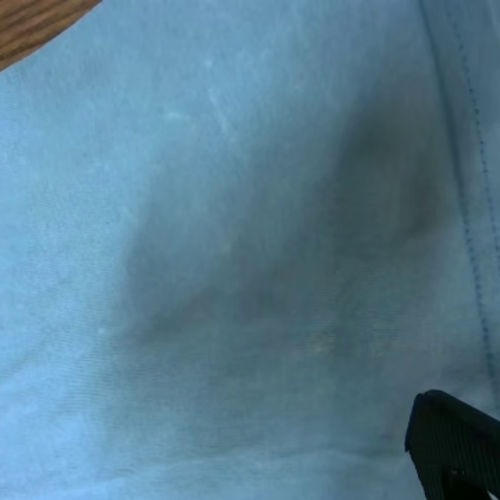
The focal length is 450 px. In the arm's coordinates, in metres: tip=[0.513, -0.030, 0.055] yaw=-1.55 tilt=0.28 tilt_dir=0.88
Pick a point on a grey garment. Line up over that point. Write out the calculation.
Grey garment: pixel (220, 240)
Where the gripper would land: (236, 311)
Gap right in the picture: about -0.006 m
Gap up in the picture: about 0.023 m
Picture right, in the arm's axes = (cos(yaw), sin(yaw)) = (cos(-1.55), sin(-1.55)) = (0.021, -1.000)
Picture up, in the arm's axes = (-sin(yaw), cos(yaw)) = (1.000, 0.021)
Move = gap right * picture right + gap up * picture up = -0.006 * (0.021, -1.000) + 0.023 * (1.000, 0.021) = (0.023, 0.006) m
Target = tip + move = (0.513, -0.030) + (0.023, 0.006) = (0.536, -0.024) m
Distance to move = sqrt(0.023^2 + 0.006^2) = 0.024 m
Lined up to begin with (within 0.02 m)? 0.024 >= 0.02, so no
